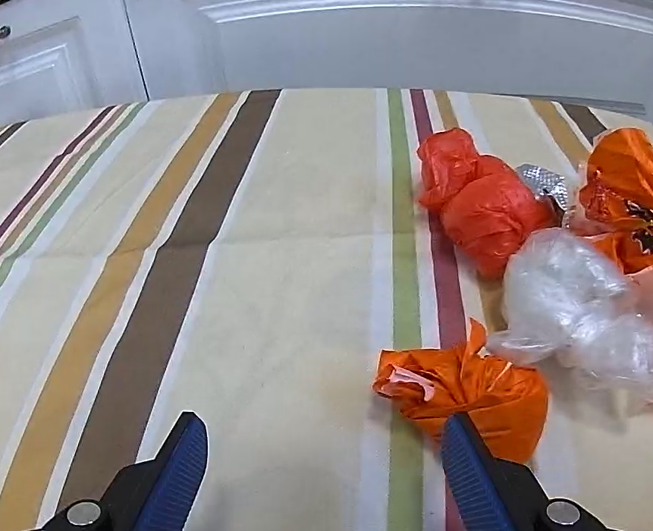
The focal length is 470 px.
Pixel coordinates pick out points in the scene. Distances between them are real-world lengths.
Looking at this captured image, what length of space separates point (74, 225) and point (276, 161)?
0.475ft

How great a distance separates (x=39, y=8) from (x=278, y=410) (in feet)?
1.691

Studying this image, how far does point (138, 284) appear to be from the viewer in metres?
0.233

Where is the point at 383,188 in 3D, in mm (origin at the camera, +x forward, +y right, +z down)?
(282, 34, -47)

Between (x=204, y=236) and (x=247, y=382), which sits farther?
(x=204, y=236)

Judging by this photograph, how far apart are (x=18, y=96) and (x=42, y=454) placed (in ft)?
1.617

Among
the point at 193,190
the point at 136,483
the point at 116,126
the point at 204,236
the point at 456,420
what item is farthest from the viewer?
the point at 116,126

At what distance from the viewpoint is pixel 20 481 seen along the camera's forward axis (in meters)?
0.151

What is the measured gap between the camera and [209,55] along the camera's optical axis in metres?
0.491

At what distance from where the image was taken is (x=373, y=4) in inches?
18.23

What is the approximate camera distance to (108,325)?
0.703ft

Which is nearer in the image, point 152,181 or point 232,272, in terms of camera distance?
point 232,272

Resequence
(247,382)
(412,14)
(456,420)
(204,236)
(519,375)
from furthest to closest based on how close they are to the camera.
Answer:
1. (412,14)
2. (204,236)
3. (247,382)
4. (519,375)
5. (456,420)

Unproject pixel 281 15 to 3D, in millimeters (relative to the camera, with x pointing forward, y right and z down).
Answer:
(465, -49, -278)

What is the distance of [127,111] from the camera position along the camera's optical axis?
1.393 feet

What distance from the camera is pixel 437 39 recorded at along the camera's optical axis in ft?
1.619

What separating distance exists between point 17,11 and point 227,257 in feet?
1.461

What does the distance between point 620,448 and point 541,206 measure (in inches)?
4.47

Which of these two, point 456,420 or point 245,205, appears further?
point 245,205

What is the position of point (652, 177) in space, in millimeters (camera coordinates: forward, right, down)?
(180, 153, -45)

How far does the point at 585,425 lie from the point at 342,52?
0.468 metres

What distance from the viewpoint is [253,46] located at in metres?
0.488

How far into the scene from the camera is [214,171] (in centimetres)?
31.3
